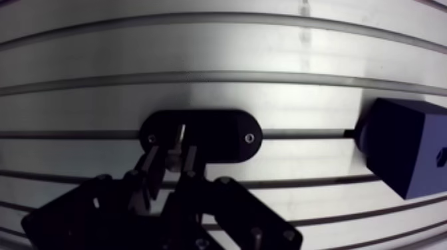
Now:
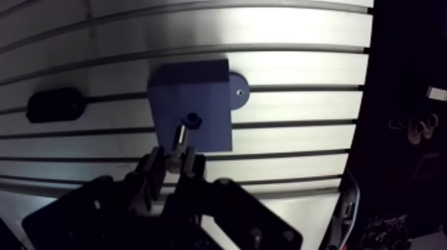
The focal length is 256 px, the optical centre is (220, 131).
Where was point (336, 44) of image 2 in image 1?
out of view
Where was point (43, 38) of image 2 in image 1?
[210, 22]
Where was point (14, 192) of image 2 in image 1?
out of view
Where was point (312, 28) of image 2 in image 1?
out of view
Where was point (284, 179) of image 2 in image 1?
[425, 226]
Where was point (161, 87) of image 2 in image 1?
[435, 116]
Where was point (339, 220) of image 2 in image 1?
out of view
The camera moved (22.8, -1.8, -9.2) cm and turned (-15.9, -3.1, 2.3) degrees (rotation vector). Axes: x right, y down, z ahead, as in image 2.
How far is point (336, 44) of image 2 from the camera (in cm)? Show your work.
Match in image 1: out of view, so can't triangulate
Depth ≈ 26.1 cm
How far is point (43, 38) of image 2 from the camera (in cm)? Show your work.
Match in image 1: (210, 22)
Lens distortion: too large to triangulate
Depth ≈ 25.6 cm
